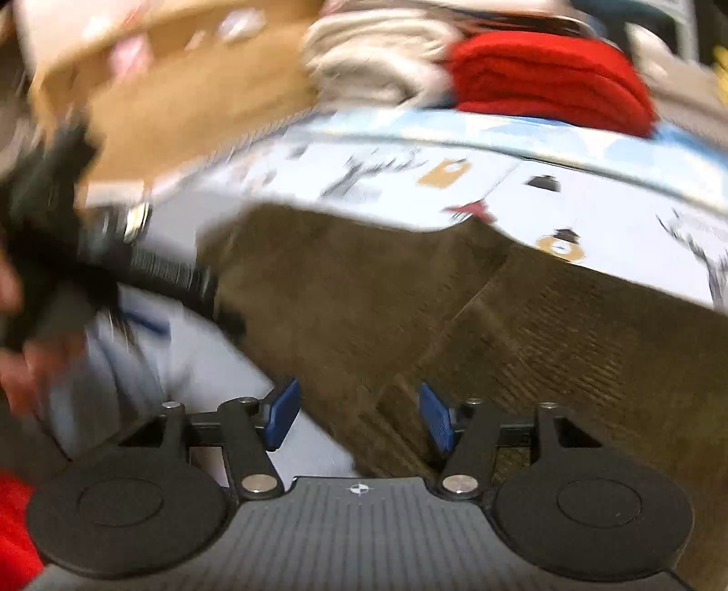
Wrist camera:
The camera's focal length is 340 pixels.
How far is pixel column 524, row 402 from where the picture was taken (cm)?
23.0 centimeters.
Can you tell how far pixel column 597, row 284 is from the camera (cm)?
28.0 centimeters.
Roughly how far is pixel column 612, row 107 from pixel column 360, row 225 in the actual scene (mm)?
724 millimeters.
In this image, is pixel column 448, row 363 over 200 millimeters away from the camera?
Yes.
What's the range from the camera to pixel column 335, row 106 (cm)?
113.6 centimeters.
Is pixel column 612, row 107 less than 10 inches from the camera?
No.
